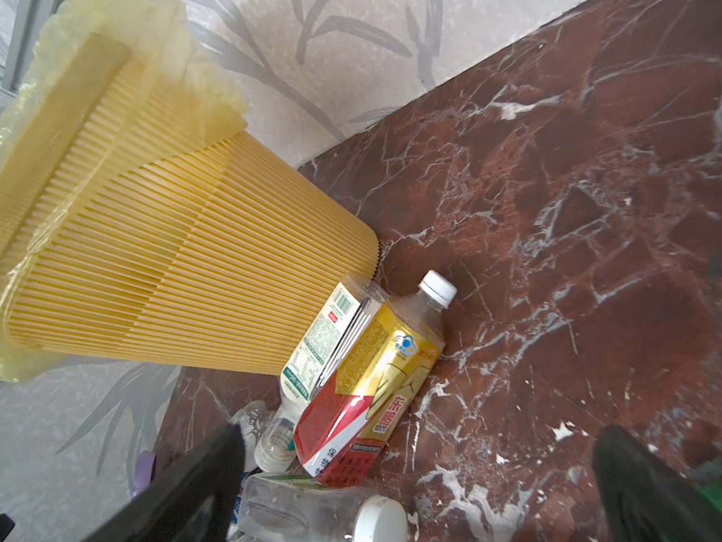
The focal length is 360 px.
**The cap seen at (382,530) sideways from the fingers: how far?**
For the cap seen at (382,530): 0.020 metres to the left.

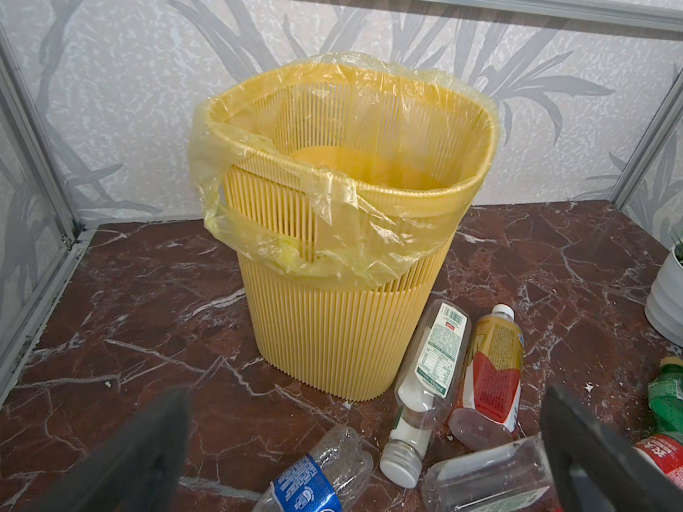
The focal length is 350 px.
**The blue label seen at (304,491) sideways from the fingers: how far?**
For the blue label seen at (304,491): 0.050 metres to the left.

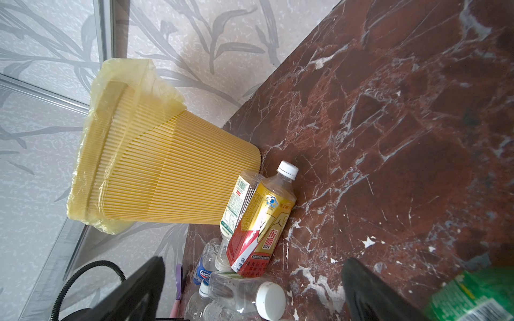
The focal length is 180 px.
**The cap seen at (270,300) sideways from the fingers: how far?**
For the cap seen at (270,300): 0.028 metres to the right.

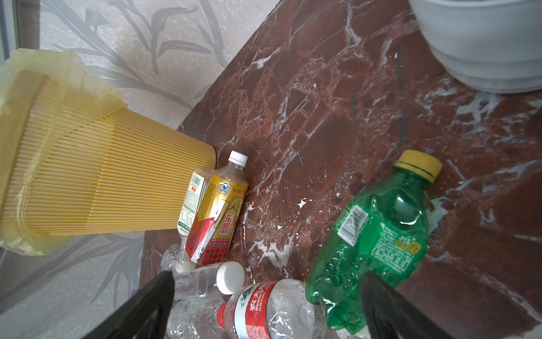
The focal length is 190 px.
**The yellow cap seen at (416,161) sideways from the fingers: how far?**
For the yellow cap seen at (416,161): 0.130 metres to the right.

